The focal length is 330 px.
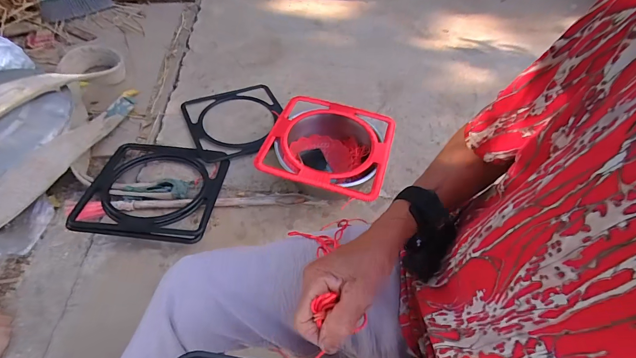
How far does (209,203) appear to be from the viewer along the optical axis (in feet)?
3.046

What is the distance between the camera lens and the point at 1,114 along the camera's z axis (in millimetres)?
902

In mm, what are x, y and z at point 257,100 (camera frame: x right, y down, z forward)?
(-234, -302, 1271)

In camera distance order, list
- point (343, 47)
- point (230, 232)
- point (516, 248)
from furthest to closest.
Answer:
point (343, 47), point (230, 232), point (516, 248)

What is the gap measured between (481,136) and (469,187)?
0.068 m

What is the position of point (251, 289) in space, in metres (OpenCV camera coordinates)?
(-0.080, 0.132, 0.393)

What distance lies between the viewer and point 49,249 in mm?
869

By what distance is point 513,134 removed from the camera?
317 millimetres

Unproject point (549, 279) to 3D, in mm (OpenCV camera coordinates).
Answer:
(149, 65, 212)

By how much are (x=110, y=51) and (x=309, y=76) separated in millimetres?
802

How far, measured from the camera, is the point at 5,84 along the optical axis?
97.6 cm

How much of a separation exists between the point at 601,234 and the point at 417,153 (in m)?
0.980

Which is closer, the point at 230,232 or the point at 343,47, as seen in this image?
the point at 230,232

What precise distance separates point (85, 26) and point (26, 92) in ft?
2.975

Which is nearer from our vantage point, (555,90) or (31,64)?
(555,90)

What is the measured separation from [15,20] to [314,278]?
205.6 cm

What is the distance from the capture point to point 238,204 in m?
0.946

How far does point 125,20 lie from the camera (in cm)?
169.3

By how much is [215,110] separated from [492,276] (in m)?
1.096

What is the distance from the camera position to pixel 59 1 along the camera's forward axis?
1611mm

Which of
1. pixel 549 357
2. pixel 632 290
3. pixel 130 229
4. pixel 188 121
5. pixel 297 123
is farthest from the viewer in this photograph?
pixel 188 121

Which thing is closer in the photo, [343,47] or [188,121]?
[188,121]

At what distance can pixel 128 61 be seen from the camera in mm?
1337
